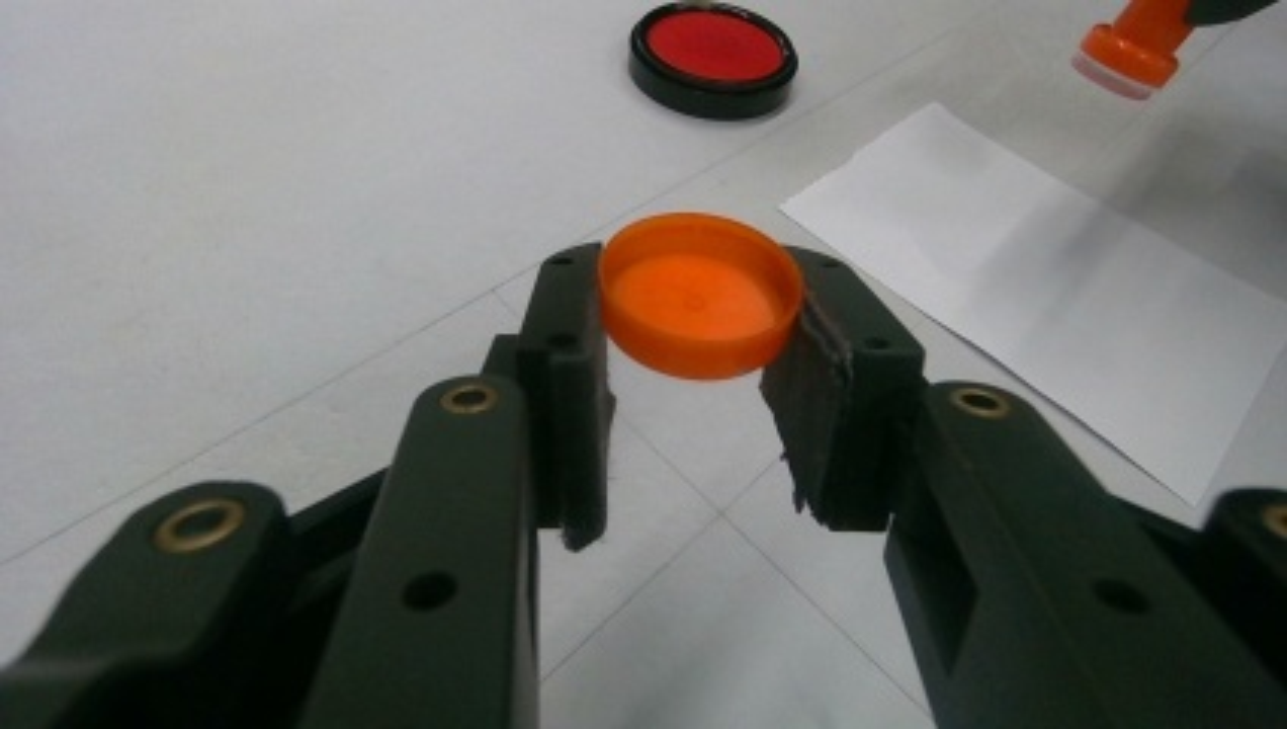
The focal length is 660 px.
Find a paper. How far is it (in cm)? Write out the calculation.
Location: (1145, 341)
Edge pixels: (873, 143), (1246, 409)
Size in pixels = sqrt((1246 - 873)**2 + (409 - 143)**2) = 458 px
Actual size ~ 15.0 cm
Depth = focal length * actual size / size in pixels = 660 * 15.0 / 458 = 21.6 cm
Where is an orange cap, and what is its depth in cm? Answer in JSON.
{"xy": [699, 280], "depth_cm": 10.8}
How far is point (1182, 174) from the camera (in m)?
0.272
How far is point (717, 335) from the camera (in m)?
0.102
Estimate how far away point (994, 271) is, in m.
0.223
